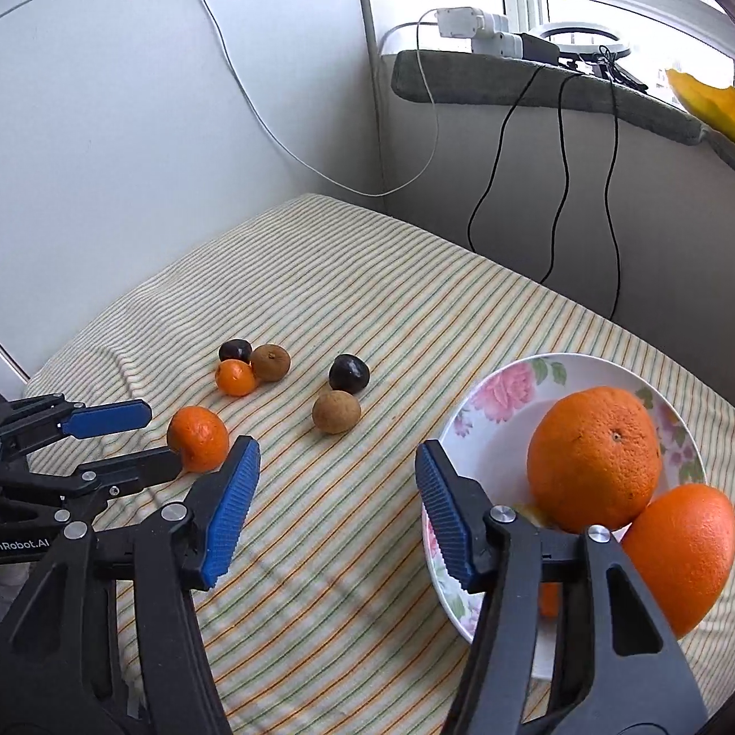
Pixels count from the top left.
1. Width of the brown fruit at (336,409) please.
A. 5.4 cm
B. 2.8 cm
C. 19.5 cm
D. 10.2 cm
B.
2. Judging from the image, how far is the flowered plate at (487,435) from the brown fruit at (336,409)?
A. 17.5 cm
B. 8.5 cm
B.
3. closer to camera: the flowered plate or the brown fruit at (336,409)?
A. the brown fruit
B. the flowered plate
B.
